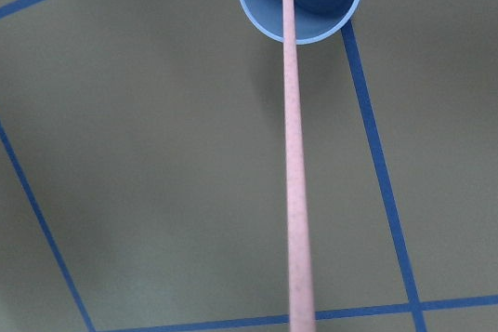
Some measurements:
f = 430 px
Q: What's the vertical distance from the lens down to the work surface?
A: The lens's height over the work surface is 380 mm.
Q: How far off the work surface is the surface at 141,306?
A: Measured up from the work surface, the surface at 141,306 is at 0 mm.
